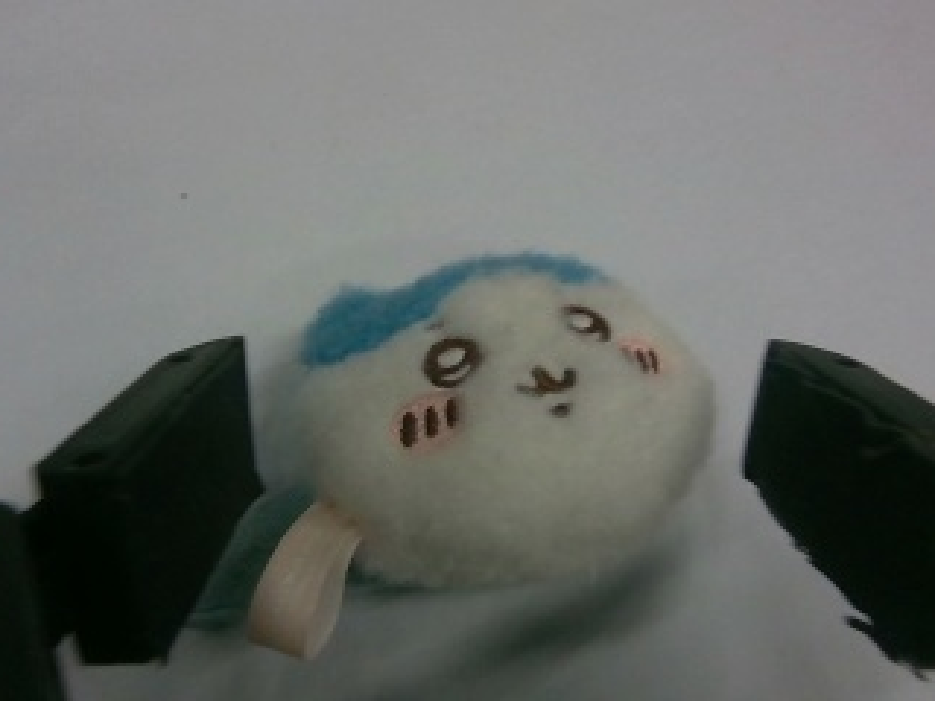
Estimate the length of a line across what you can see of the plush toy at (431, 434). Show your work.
True size ≈ 4.8 cm
Edge pixels: (389, 292), (476, 583)
Size in the image = √((476 - 389)² + (583 - 292)²) = 304 px
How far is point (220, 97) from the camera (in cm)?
16.1
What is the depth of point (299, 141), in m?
0.155
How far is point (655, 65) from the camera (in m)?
0.184
